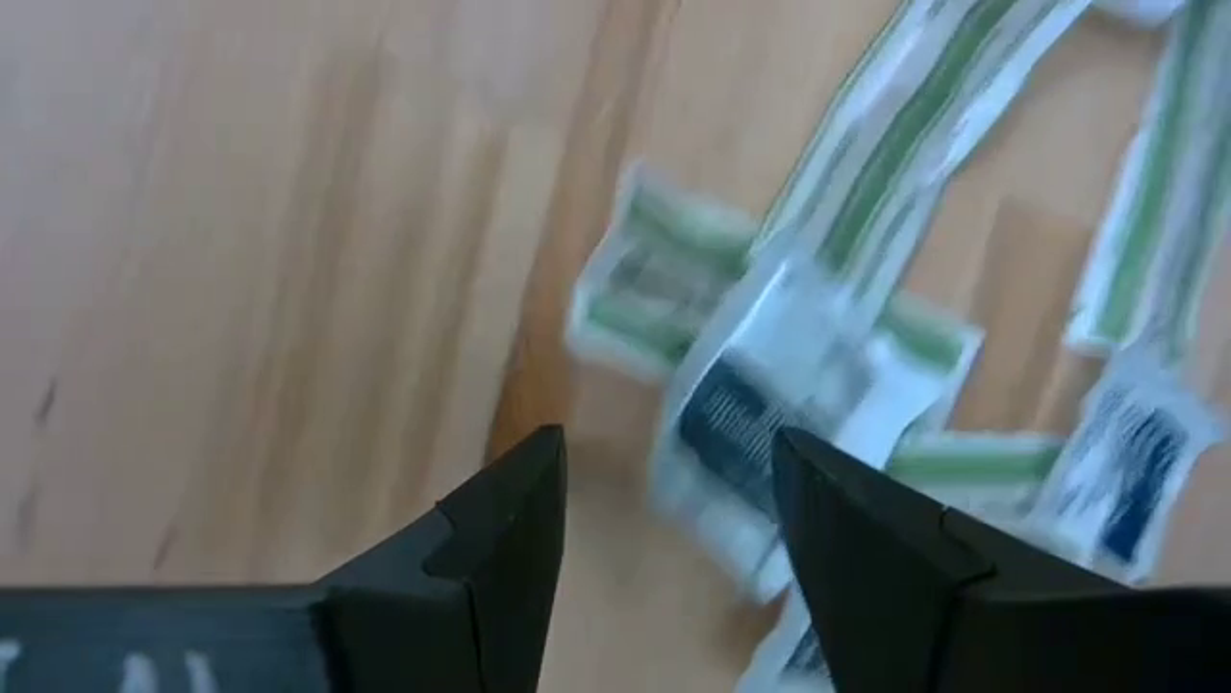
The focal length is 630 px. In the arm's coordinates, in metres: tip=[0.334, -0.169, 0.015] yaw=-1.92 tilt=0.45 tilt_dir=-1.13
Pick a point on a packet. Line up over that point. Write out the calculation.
Packet: pixel (741, 416)
Spot straight below the gripper: (676, 460)
Gap right in the picture ≈ 0.012 m
Gap up in the picture ≈ 0.007 m
Picture right, in the arm's axes = (cos(yaw), sin(yaw)) = (cos(-1.92), sin(-1.92)) = (-0.342, -0.940)
Picture up, in the arm's axes = (-sin(yaw), cos(yaw)) = (0.940, -0.342)
Move = gap right × picture right + gap up × picture up = 0.012 × (-0.342, -0.940) + 0.007 × (0.940, -0.342) = (0.002, -0.014) m
New position = tip + move = (0.334, -0.169) + (0.002, -0.014) = (0.336, -0.183) m
Length of the move = √(0.002² + (-0.014)²) = 0.014 m
Lined up before moving (within 0.02 m)? 0.014 < 0.02, so yes
